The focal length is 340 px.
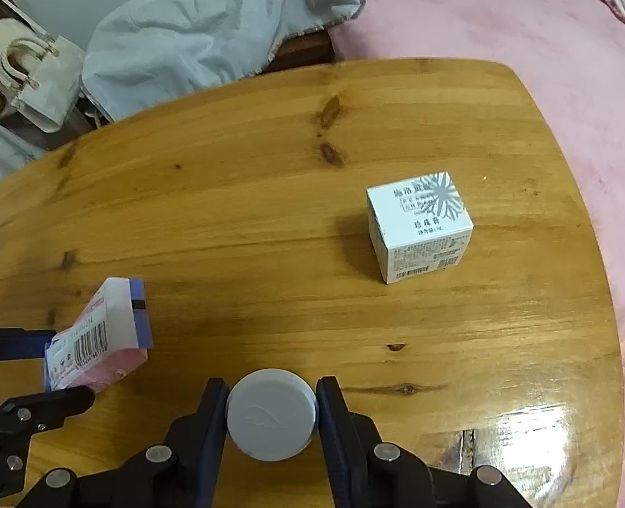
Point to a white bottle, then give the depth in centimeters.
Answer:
(271, 423), 7.9 centimeters

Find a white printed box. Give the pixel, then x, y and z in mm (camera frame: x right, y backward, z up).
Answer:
(421, 233), at (44, -135, 9)

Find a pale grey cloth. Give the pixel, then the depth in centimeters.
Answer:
(213, 34), 52.5 centimeters

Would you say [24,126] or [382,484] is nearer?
[382,484]

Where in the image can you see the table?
(239,212)

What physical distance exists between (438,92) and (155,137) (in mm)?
225

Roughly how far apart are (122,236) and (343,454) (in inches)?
8.39

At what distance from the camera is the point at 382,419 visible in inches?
5.59

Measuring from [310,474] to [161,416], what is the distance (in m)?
0.09

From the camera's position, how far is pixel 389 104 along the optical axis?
22.1 cm

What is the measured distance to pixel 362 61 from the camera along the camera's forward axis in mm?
248

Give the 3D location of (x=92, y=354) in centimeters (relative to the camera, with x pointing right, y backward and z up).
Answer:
(-9.0, -11.6, -3.9)

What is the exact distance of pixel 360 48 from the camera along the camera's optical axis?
0.45 meters

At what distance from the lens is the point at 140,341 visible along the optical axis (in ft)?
0.41

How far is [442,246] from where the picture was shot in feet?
0.46

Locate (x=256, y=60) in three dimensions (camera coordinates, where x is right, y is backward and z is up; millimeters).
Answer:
(-89, -545, 351)

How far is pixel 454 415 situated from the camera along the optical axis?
0.14 meters

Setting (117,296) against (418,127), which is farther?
(418,127)

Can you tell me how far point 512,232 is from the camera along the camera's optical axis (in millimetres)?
168

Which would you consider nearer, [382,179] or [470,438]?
[470,438]

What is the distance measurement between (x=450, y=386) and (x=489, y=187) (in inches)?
4.51

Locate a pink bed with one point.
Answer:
[602,100]
